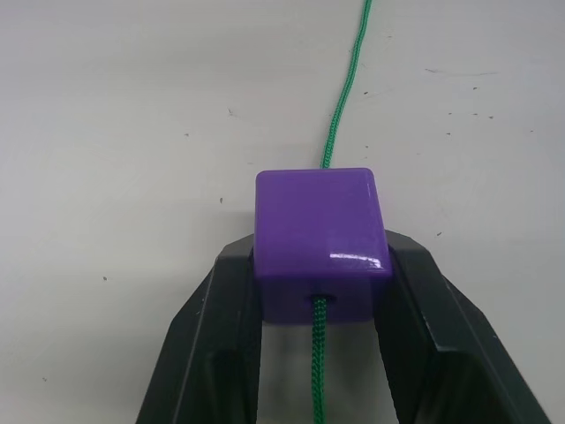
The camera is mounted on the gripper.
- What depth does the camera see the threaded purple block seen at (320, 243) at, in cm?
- ~7.5 cm
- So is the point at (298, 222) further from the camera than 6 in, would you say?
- no
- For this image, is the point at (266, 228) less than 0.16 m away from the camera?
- yes
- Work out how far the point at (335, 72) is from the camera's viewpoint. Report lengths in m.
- ~0.147 m
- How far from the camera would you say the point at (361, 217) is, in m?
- ~0.079 m
